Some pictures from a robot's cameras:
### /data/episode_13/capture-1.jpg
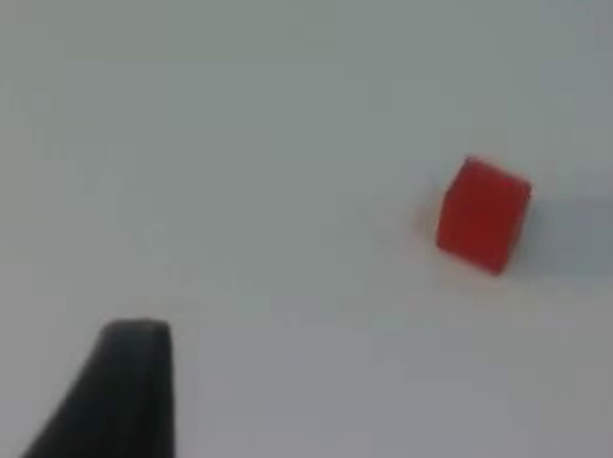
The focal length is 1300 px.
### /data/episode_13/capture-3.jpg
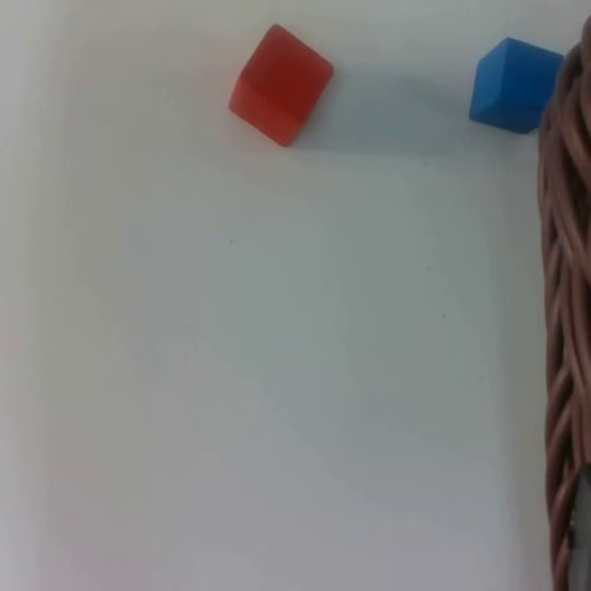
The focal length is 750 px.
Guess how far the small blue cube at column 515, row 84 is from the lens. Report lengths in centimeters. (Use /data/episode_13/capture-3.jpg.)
Estimated at 32.7 centimeters.
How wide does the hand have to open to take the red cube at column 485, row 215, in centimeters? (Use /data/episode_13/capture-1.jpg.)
My estimate is 3.2 centimeters.
